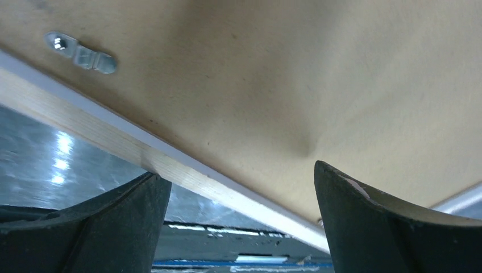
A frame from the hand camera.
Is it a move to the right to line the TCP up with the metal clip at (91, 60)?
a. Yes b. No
b
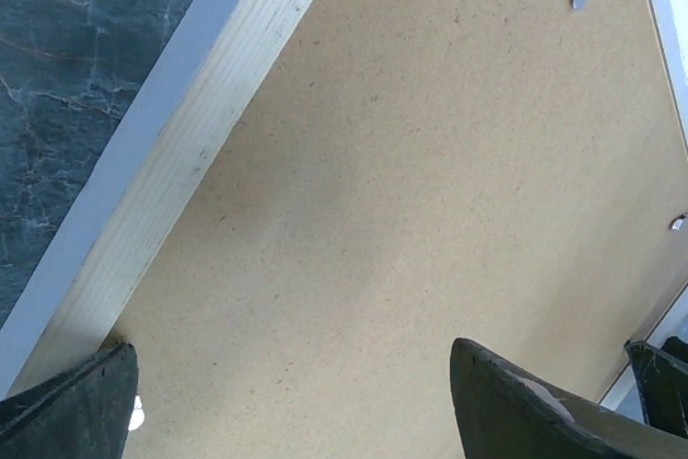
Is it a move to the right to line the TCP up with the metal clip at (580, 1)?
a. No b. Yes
b
